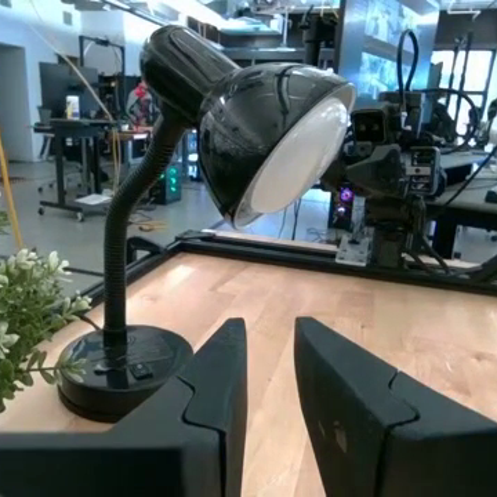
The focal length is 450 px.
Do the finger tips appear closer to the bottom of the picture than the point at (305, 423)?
No.
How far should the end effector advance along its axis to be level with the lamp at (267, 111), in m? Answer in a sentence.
The forward distance from the fingertips along the tool axis to the lamp at (267, 111) is 0.199 m.
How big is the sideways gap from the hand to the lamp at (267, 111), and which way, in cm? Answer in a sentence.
For the fingers to line up with the lamp at (267, 111), the hand should shift 1.5 cm to the right.
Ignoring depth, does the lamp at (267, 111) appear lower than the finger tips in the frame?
No.
